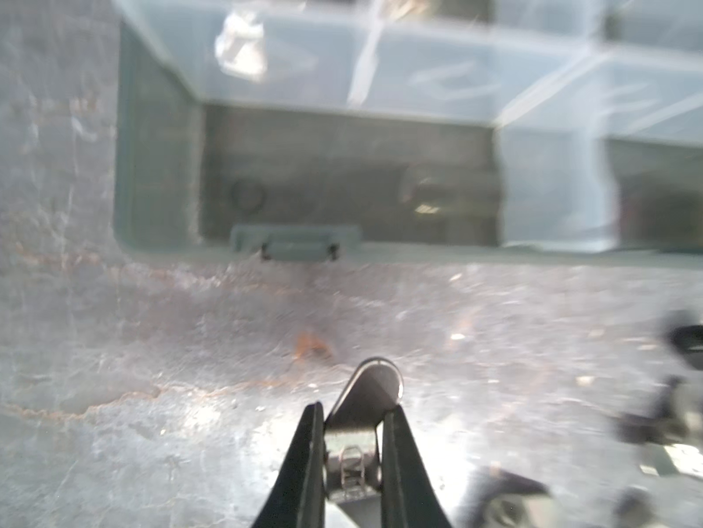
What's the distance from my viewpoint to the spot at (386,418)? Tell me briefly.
Maybe 0.085 meters.
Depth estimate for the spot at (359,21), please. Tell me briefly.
I'd say 0.083 meters.
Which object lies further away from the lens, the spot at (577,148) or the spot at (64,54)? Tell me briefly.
The spot at (64,54) is the more distant one.
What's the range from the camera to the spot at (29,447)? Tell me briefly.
It's about 0.126 meters away.
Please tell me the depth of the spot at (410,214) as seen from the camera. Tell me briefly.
Its depth is about 0.143 meters.
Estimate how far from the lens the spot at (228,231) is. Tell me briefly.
About 0.133 meters.
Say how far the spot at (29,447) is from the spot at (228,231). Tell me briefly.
They're about 0.117 meters apart.
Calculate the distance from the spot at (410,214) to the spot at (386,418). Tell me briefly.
Approximately 0.088 meters.
